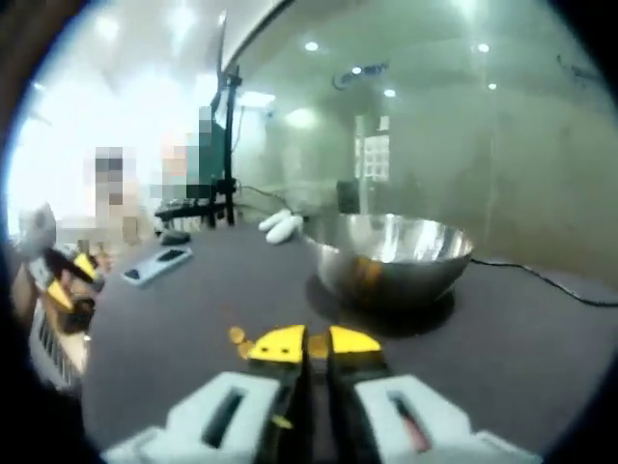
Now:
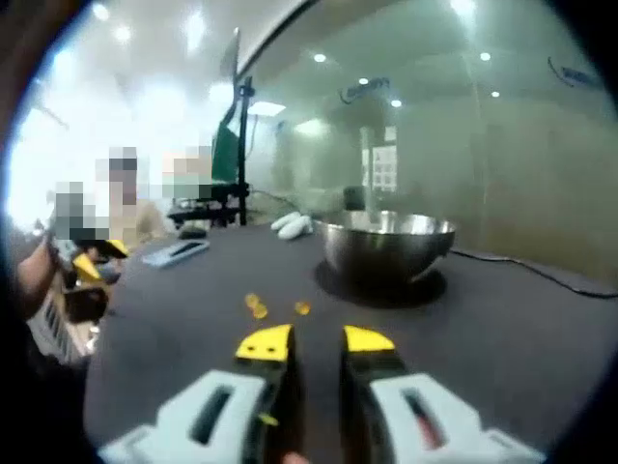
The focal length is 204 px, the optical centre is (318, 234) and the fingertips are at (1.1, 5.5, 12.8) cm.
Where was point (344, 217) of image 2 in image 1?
[339, 225]
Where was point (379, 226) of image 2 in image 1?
[381, 236]
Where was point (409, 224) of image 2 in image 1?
[416, 232]
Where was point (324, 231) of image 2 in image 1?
[318, 252]
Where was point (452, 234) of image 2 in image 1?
[468, 257]
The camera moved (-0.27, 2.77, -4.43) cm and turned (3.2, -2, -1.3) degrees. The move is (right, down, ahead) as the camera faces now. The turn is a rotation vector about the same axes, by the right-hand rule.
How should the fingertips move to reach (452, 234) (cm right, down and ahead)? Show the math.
Match in image 1: (468, 257)
Lens distortion: too large to triangulate
Depth ≈ 19.0 cm
Right of the camera ≈ 14.8 cm
Down from the camera ≈ 0.0 cm
From the fingertips = (right, down, depth) − fingertips = (14.8, 0.0, 19.0) − (1.1, 5.5, 12.8) = (13.7, -5.5, 6.2) cm
Between the fingers? no
